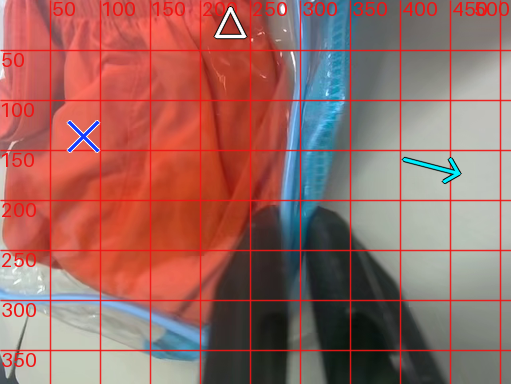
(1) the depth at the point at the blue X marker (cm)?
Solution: 15.3 centimetres
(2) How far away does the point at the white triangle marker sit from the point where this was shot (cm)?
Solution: 11.6 centimetres
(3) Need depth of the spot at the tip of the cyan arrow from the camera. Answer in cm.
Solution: 9.1 centimetres
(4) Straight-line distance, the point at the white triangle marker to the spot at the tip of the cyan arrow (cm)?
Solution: 9.3 centimetres
